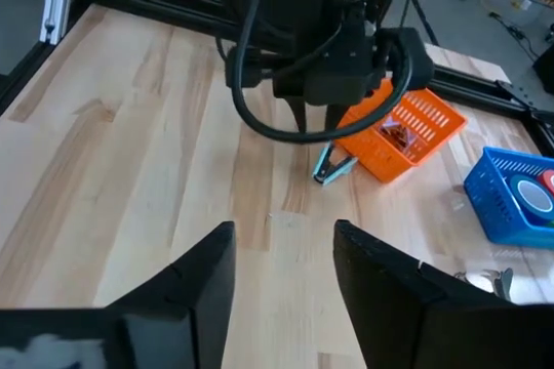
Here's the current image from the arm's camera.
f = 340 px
- Moving forward 20 inches along where it's aimed, does the hand stay short of the orange basket near (427, 117)? Reply YES or NO.
- NO
- How far does the hand have to reach forward to get level with the blue basket near (509, 229) in inches?
- 8.8 inches
- Left or right of the gripper: the blue basket near (509, 229)?
- right
